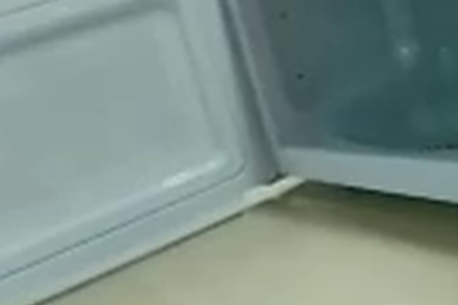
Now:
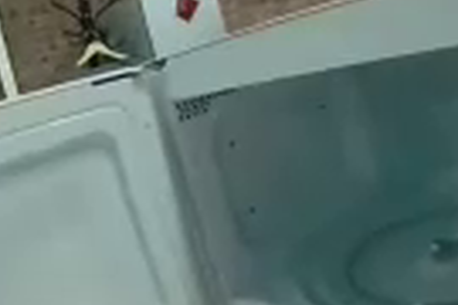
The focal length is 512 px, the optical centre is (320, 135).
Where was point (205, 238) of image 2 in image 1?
[256, 91]
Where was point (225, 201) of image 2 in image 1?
[274, 60]
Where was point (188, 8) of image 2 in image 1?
out of view
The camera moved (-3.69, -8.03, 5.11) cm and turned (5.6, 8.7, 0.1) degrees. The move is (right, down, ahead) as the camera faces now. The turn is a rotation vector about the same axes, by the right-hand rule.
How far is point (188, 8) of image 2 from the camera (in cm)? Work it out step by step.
In image 1: out of view, so can't triangulate
Estimated depth ≈ 284.5 cm
